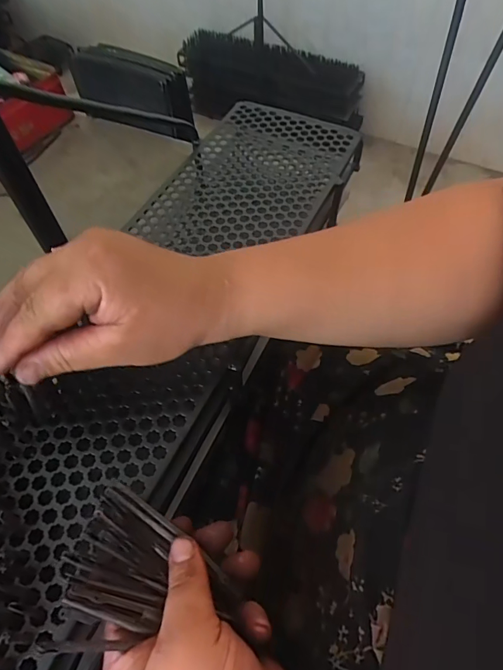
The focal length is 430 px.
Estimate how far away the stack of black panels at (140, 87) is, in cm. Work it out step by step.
Opposite edges: (69, 65), (190, 100)
True size ≈ 16.6 cm
Size in the image = √((190 − 69)² + (100 − 65)²) = 126 px
Distance from the camera = focal length × true size / size in the image = 430 × 16.6 / 126 = 56.7 cm
